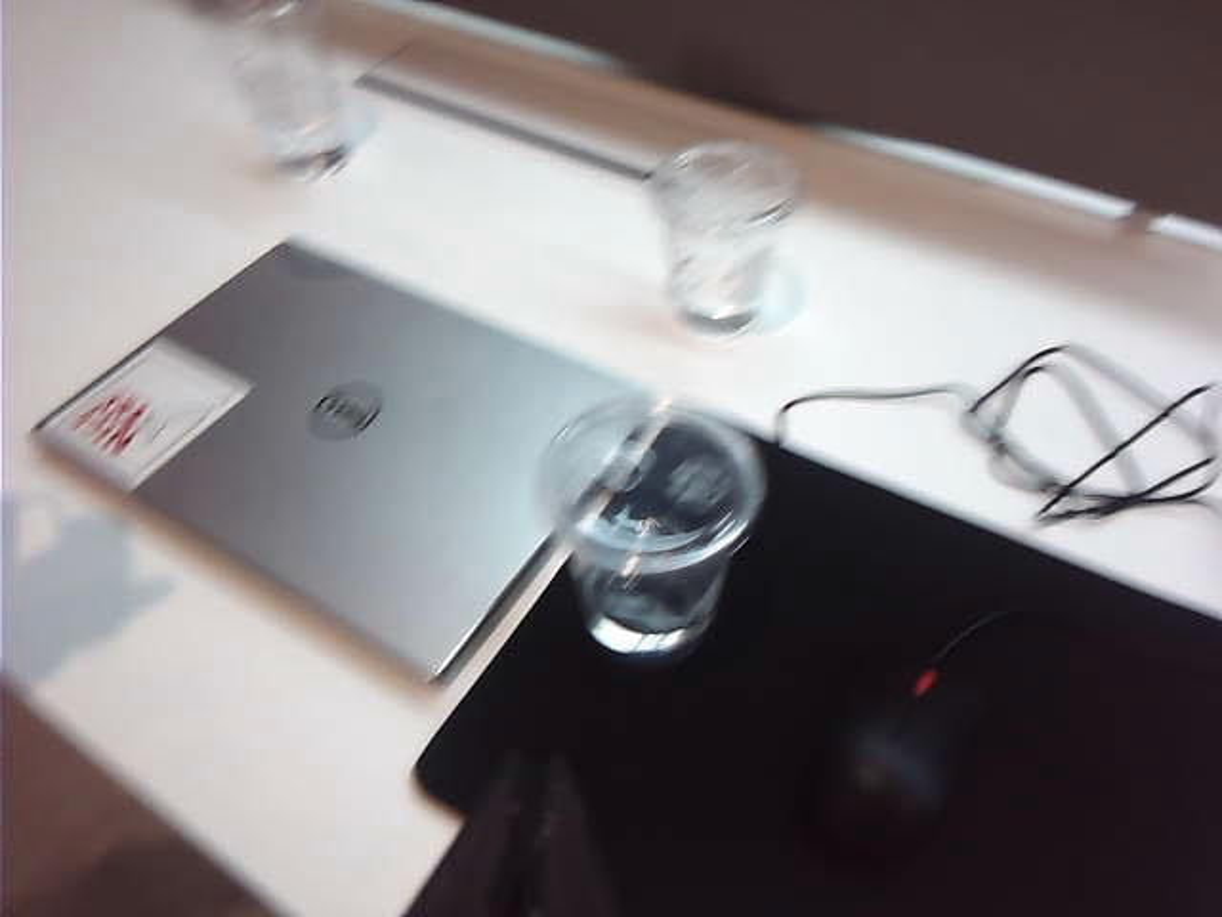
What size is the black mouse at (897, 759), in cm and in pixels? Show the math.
Physical size ~ 9.2 cm
Edge pixels: (840, 852), (945, 685)
Size in the image = sqrt((945 - 840)**2 + (852 - 685)**2) = 197 px
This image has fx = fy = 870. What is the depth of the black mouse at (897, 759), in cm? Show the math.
Distance = focal length * physical size / size in the image = 870 * 9.2 / 197 = 40.6 cm
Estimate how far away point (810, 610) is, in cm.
46.8
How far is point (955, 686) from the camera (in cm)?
42.3
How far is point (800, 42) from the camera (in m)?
0.71
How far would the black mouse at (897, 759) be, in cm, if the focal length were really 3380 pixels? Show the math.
Distance = focal length * physical size / size in the image = 3380 * 9.2 / 197 = 157.8 cm
